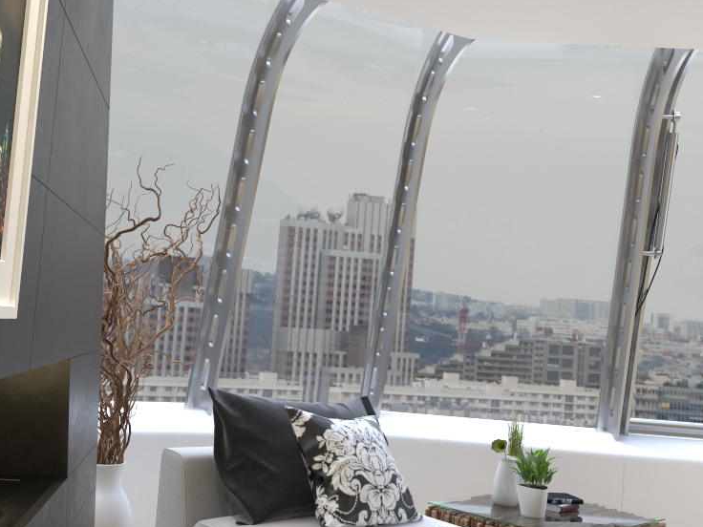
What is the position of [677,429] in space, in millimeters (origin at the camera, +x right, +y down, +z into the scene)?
(2245, 1141, 5870)

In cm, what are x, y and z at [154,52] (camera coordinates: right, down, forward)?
(-113, -121, 485)

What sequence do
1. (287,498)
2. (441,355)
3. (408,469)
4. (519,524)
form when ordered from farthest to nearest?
(441,355) > (408,469) > (519,524) > (287,498)

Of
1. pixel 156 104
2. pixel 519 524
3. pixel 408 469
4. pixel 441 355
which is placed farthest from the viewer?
pixel 441 355

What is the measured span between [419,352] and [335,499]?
2.55 meters

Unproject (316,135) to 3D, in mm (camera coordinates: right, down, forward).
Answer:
(-225, -826, 5456)

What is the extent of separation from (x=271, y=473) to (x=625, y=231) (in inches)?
126

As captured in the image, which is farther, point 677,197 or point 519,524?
point 677,197

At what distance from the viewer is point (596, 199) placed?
5.76m

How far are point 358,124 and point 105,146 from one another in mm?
2776

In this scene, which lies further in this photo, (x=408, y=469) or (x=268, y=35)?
(x=408, y=469)

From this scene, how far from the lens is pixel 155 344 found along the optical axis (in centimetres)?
533

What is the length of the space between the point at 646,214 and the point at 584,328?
3.14 ft

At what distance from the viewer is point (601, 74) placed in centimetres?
546

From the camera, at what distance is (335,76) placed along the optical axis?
17.6ft

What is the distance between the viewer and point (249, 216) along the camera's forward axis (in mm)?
5080

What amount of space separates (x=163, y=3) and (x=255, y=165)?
104cm

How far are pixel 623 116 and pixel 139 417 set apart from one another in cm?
364

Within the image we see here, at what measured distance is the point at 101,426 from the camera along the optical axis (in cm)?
414

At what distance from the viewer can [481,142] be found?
18.8ft

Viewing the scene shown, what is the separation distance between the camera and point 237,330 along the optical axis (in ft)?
18.3

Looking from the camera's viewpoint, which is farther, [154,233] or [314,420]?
[154,233]

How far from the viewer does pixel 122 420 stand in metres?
4.15
